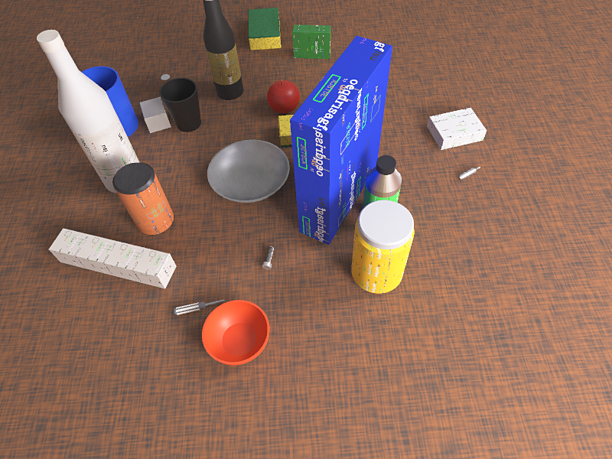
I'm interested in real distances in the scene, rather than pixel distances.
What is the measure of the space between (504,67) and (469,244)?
490 millimetres

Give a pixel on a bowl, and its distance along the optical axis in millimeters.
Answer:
(236, 332), 713 millimeters

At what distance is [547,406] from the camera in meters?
0.641

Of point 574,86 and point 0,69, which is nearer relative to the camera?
point 574,86

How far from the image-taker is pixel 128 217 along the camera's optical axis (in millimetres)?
848

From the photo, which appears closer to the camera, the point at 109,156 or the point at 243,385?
the point at 243,385

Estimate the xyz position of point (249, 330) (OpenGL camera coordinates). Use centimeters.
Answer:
(-8.5, -15.3, -71.4)

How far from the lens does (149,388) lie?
2.212ft

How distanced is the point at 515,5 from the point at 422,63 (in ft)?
1.116

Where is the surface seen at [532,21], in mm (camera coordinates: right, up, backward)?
(549, 505, -1141)

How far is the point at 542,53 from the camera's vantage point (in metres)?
1.070

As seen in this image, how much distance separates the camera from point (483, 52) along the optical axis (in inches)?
42.49

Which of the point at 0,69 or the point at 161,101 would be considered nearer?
the point at 161,101

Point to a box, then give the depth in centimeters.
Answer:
[311, 41], 105.2 centimeters

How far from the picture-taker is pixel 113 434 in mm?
641

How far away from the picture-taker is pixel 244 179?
88.4cm

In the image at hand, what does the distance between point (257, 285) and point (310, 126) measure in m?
0.289

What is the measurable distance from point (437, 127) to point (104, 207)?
0.644 metres

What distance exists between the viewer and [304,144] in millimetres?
627
